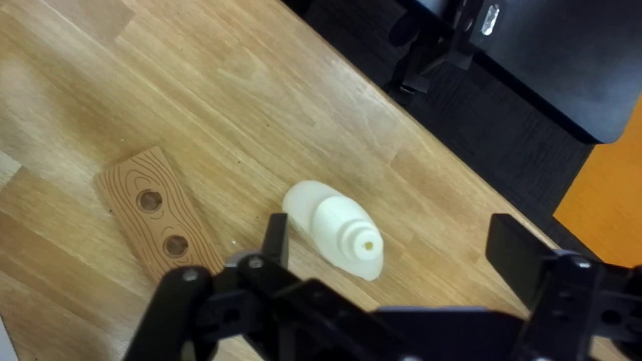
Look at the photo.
Tell me if point (489, 333) is farther away than point (97, 332). Return a boolean.
False
Say the depth of point (78, 76).
8.3 inches
Not the pixel distance, the real one: how far is point (402, 141) from point (223, 192)?
5.0 inches
Where along the depth axis is point (206, 110), counting from the camera?
8.9 inches
